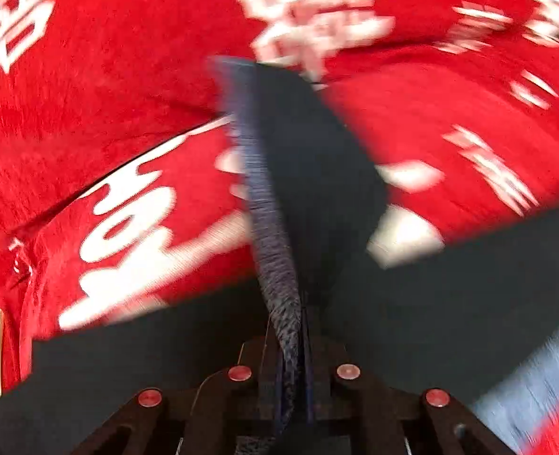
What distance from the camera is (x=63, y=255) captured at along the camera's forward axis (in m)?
0.29

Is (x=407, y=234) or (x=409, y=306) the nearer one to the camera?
(x=409, y=306)

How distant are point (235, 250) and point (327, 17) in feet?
1.06

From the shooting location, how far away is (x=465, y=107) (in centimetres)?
25.1

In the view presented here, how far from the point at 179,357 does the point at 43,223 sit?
0.35m

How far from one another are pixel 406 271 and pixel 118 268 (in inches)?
9.61

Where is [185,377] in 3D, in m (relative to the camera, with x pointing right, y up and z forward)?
(-0.062, -0.095, 0.164)

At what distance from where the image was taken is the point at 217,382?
73 millimetres

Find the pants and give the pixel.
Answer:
(298, 166)

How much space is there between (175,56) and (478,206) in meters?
0.35

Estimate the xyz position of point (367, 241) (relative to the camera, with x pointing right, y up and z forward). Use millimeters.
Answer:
(58, -9, 188)

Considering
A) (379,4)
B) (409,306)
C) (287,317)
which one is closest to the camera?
(287,317)

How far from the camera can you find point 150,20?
253 mm

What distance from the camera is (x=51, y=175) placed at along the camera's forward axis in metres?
0.32

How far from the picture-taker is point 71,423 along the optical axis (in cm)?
15.8

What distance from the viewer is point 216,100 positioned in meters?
0.36

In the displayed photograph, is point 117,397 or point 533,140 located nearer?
point 117,397

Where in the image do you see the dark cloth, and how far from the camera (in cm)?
(463, 279), 15.8 cm

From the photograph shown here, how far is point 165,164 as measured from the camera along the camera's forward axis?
315 millimetres
